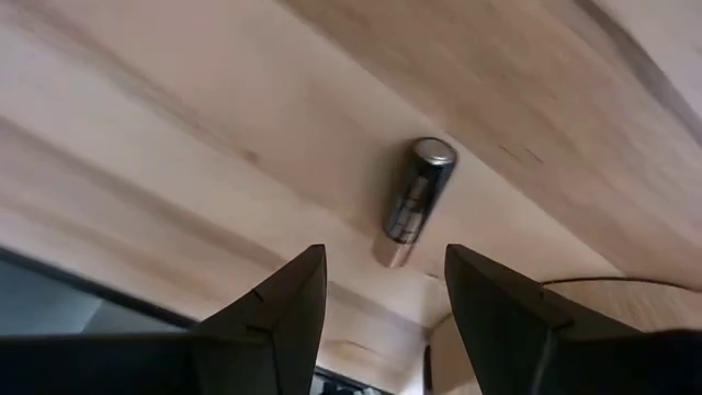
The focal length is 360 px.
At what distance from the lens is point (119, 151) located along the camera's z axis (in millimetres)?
125

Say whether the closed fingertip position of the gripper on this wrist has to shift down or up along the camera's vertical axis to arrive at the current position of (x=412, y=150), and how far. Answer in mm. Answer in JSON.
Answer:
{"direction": "up", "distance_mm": 32}

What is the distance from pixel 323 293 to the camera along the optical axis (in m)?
0.095

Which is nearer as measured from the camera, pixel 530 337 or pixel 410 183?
pixel 530 337

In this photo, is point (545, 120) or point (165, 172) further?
point (165, 172)

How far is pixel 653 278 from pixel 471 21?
0.125 m

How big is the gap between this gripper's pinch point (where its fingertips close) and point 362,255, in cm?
4.2

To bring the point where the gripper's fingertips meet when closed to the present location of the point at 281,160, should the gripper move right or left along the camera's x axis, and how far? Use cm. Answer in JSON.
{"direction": "left", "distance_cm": 3.6}

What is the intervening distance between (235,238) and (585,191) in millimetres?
132

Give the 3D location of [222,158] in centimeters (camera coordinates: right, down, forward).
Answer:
(-4.6, -1.3, 12.1)

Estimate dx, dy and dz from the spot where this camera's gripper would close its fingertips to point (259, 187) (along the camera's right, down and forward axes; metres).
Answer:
(-0.046, -0.022, 0.019)

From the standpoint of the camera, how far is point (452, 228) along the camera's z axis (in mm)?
131

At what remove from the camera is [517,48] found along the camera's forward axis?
0.084 meters

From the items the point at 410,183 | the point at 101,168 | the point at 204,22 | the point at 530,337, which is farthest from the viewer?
the point at 101,168

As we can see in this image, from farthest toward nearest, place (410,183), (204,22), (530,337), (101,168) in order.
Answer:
1. (101,168)
2. (410,183)
3. (204,22)
4. (530,337)

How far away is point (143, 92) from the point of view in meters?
0.106

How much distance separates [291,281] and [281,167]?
52mm

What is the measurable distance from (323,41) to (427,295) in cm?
12.2

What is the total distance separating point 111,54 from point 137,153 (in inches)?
1.44

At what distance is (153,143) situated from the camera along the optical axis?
0.393 feet

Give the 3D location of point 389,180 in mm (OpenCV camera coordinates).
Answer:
(10, -6, 118)

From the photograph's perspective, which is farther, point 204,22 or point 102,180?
point 102,180

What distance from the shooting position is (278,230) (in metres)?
0.145

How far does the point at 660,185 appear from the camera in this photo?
0.349 feet

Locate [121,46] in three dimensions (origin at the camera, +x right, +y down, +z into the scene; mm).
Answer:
(-64, -41, 96)

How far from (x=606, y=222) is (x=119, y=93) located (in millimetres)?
162

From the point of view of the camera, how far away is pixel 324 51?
0.090m
